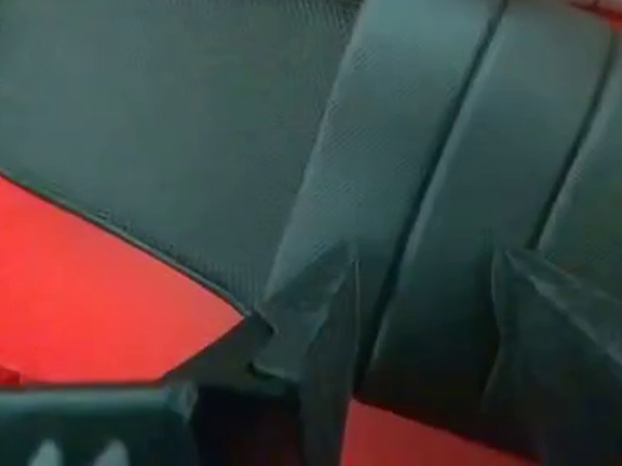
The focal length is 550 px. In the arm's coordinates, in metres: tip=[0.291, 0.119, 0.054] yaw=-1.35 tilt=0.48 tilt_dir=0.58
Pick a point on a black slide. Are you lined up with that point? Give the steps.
Black slide: at (330, 177)
Spot straight below the gripper: (420, 261)
Error right in the image ~ -0.016 m
Error up in the image ~ 0.016 m
Image right, in the arm's axes = (cos(yaw), sin(yaw)) = (cos(-1.35), sin(-1.35)) = (0.219, -0.976)
Image up, in the arm's axes = (-sin(yaw), cos(yaw)) = (0.976, 0.219)
Move = error right * image right + error up * image up = -0.016 * (0.219, -0.976) + 0.016 * (0.976, 0.219) = (0.012, 0.019) m
Goal = tip + move = (0.291, 0.119) + (0.012, 0.019) = (0.303, 0.138) m
Length of the move = sqrt(0.012**2 + 0.019**2) = 0.022 m
Lined up (within 0.02 m)? 0.022 >= 0.02, so no
